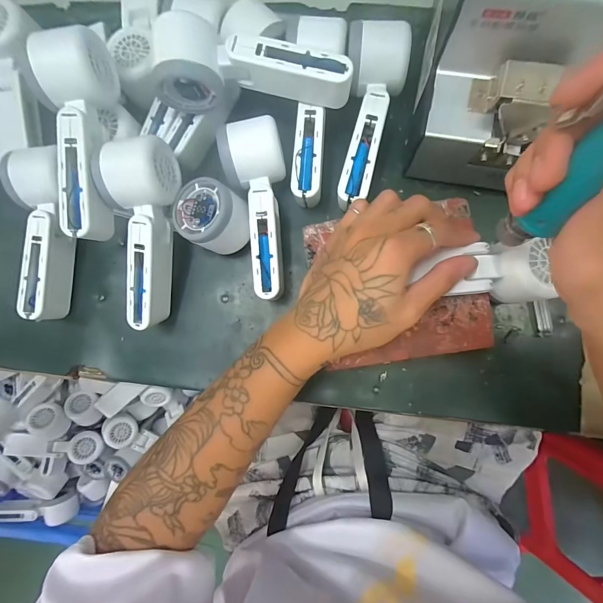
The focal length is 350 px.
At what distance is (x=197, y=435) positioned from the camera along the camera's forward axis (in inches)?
10.35

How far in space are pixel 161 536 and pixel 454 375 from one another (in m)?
0.28

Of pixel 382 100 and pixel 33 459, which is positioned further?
pixel 33 459

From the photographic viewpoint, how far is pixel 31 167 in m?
0.35

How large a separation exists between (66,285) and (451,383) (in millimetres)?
388

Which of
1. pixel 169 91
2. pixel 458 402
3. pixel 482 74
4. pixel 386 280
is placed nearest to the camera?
pixel 386 280

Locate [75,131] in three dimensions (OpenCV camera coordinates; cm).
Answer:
(-18.2, -13.8, 28.4)

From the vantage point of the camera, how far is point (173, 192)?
0.32 metres

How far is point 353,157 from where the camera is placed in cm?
31.6

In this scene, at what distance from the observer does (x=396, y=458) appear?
0.47 m

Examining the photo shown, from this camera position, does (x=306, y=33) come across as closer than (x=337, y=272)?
No

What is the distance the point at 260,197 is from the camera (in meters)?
0.32

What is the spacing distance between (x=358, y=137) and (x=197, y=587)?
0.38m

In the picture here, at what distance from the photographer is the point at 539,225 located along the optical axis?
0.20 metres

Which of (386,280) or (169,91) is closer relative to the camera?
(386,280)

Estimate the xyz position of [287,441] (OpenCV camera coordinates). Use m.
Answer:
(-0.020, 0.198, 0.500)

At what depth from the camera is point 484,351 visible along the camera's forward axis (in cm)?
32.7

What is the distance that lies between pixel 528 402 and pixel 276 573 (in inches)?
10.59

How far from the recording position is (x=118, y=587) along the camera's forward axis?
0.23 meters

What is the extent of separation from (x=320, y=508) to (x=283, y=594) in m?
0.14

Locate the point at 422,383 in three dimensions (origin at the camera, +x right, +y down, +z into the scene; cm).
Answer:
(11.3, 7.6, 32.9)

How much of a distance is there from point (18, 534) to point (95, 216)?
2.666 ft

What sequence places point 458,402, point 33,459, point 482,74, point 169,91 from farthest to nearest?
1. point 33,459
2. point 458,402
3. point 169,91
4. point 482,74
